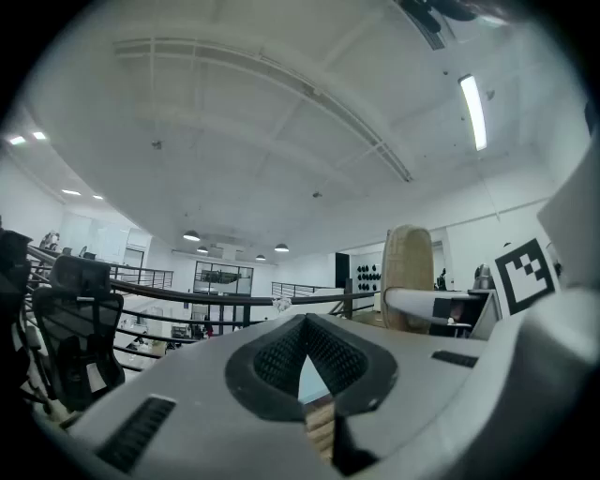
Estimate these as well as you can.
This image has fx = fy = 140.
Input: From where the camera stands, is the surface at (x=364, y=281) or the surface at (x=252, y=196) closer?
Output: the surface at (x=252, y=196)
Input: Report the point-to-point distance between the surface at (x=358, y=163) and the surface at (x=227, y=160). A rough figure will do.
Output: 2.9 m
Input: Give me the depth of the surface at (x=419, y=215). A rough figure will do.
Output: 2.4 m
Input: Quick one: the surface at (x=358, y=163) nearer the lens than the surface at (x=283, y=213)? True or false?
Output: true
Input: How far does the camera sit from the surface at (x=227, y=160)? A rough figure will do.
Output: 2.7 m
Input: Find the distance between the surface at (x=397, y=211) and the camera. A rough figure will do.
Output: 2.8 m
